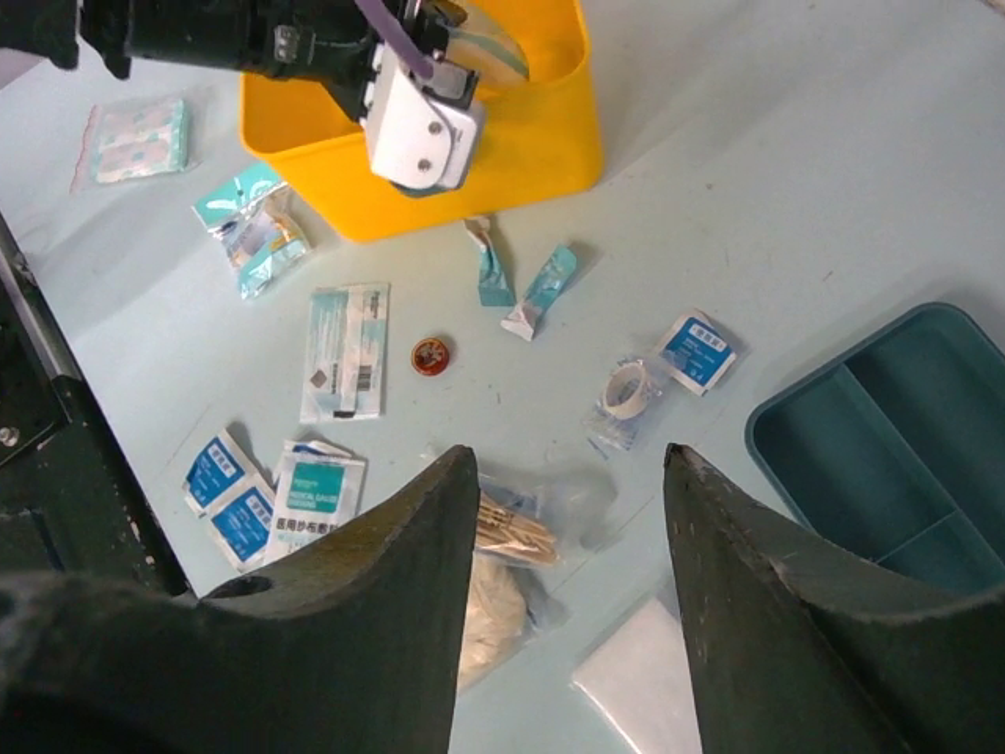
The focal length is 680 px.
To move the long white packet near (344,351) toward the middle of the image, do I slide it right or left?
Right
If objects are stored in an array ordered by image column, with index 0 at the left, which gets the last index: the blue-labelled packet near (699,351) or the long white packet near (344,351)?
The blue-labelled packet
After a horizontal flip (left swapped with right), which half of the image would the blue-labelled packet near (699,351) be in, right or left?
Left
